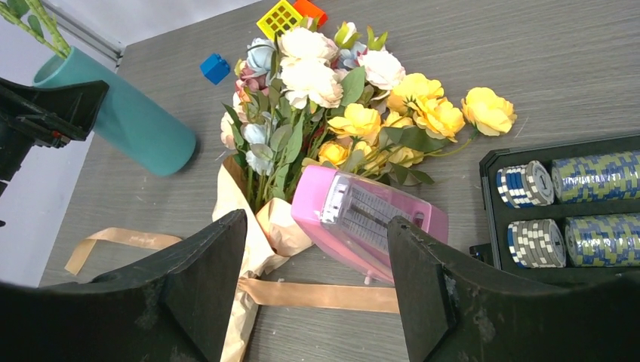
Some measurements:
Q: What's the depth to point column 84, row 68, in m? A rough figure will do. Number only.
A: 0.41
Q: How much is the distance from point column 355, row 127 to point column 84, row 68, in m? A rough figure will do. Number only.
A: 0.35
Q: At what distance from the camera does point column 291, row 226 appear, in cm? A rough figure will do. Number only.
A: 35
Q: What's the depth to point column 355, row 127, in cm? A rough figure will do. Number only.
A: 37
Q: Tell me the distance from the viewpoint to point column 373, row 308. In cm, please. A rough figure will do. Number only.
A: 36
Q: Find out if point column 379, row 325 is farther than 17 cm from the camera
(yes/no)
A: yes
